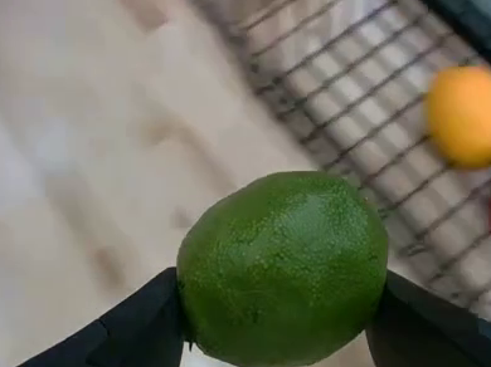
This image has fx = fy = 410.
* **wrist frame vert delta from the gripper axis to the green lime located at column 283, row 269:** Up 1.7 cm
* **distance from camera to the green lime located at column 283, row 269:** 8.2 cm
